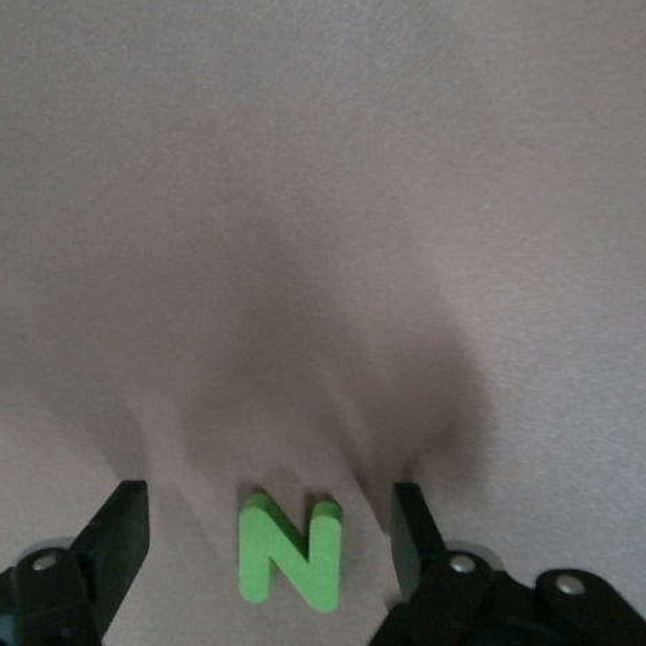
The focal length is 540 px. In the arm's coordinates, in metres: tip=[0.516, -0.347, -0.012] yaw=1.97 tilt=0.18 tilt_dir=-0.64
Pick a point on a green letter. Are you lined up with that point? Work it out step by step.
Green letter: pixel (272, 542)
Spot straight below the gripper: (268, 522)
Offset right in the image ≈ 0.003 m
Offset up in the image ≈ -0.001 m
Image right, in the arm's axes = (cos(yaw), sin(yaw)) = (cos(1.97), sin(1.97)) = (-0.389, 0.921)
Image up, in the arm's axes = (-sin(yaw), cos(yaw)) = (-0.921, -0.389)
Move = offset right × image right + offset up × image up = 0.003 × (-0.389, 0.921) + (-0.001) × (-0.921, -0.389) = (0.000, 0.003) m
Target = tip + move = (0.516, -0.347) + (0.000, 0.003) = (0.516, -0.344) m
Distance to move = √(0.000² + 0.003²) = 0.003 m
Lined up (within 0.02 m)? 0.003 < 0.02, so yes
